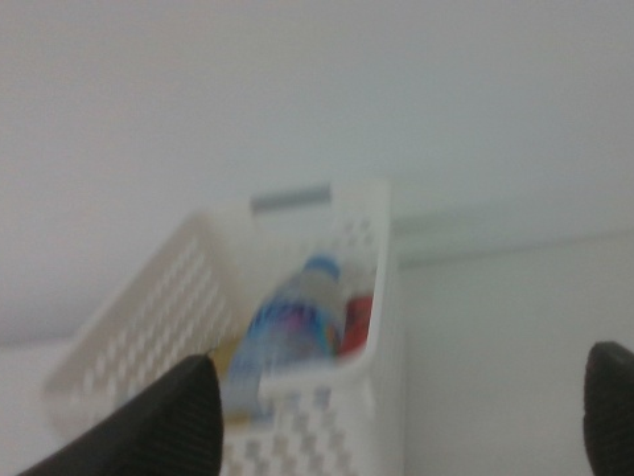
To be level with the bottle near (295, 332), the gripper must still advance 25.0 cm.
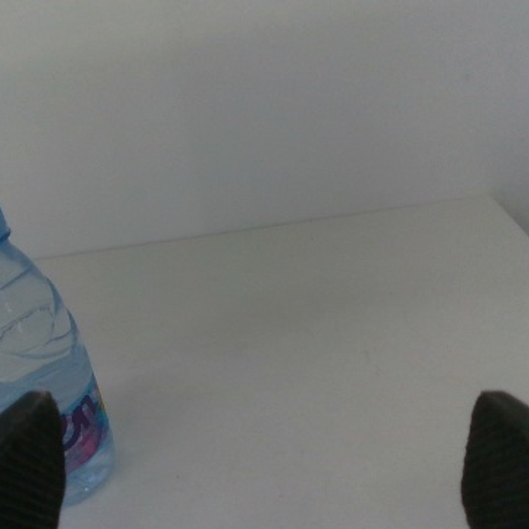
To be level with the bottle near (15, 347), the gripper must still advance 18.0 cm.
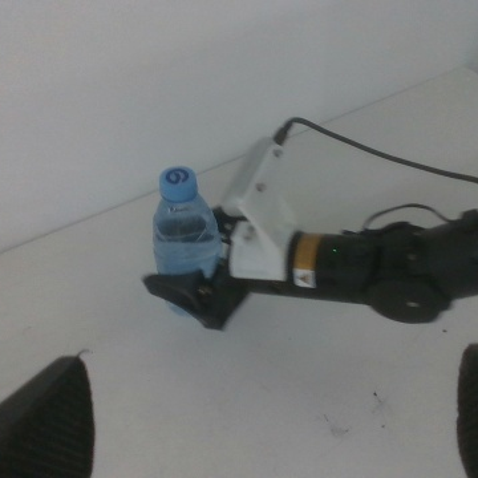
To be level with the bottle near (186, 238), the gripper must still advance 36.9 cm.
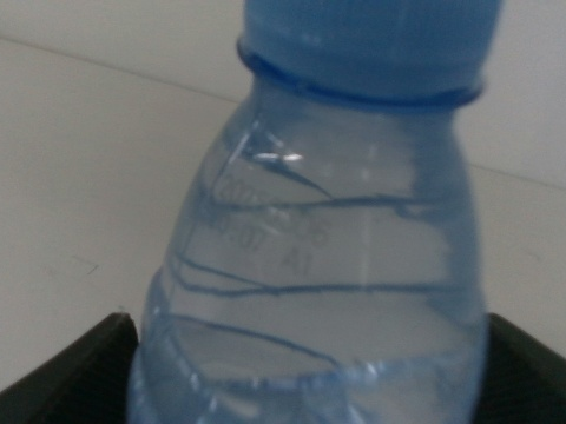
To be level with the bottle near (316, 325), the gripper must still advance 9.3 cm.
